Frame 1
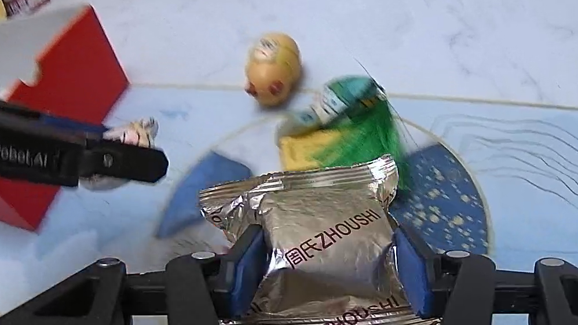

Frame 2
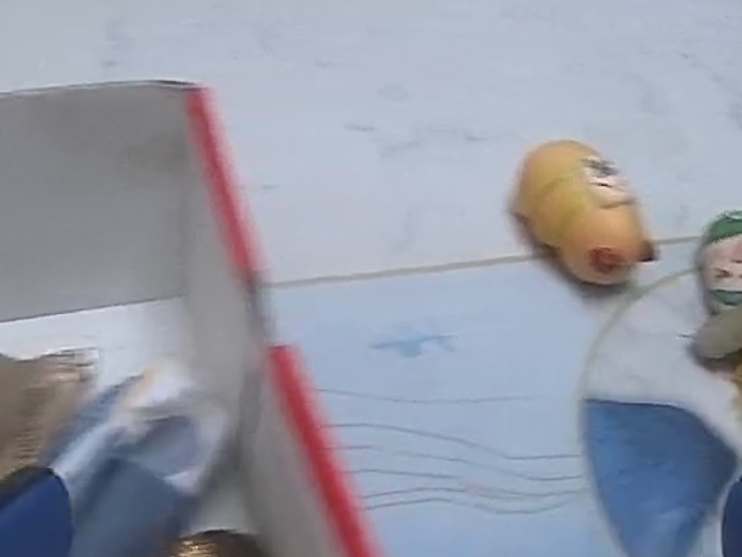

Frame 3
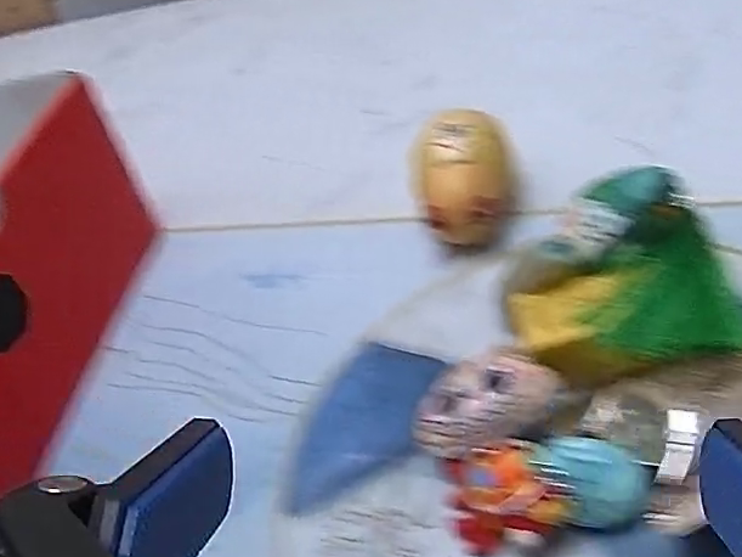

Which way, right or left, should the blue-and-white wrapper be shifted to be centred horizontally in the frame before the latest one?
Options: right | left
right
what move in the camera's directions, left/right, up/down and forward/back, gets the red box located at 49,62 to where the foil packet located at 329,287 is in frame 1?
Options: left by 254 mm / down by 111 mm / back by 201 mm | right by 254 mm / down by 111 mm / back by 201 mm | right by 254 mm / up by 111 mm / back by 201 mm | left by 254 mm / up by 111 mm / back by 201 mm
right by 254 mm / down by 111 mm / back by 201 mm
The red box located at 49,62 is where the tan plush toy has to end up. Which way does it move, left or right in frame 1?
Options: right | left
left
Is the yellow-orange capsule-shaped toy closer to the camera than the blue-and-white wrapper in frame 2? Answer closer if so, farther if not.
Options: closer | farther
farther
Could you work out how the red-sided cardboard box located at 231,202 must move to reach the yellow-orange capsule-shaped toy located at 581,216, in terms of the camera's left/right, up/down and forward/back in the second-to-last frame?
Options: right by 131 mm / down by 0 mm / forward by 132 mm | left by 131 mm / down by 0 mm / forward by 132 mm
right by 131 mm / down by 0 mm / forward by 132 mm
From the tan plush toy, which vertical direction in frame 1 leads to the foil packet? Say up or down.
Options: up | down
down
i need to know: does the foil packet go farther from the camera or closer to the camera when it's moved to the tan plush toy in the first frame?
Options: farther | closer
farther
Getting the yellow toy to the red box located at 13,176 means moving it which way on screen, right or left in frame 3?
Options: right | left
left
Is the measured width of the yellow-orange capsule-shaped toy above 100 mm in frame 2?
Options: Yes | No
No
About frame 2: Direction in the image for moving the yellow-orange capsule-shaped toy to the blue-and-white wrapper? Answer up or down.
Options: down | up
down
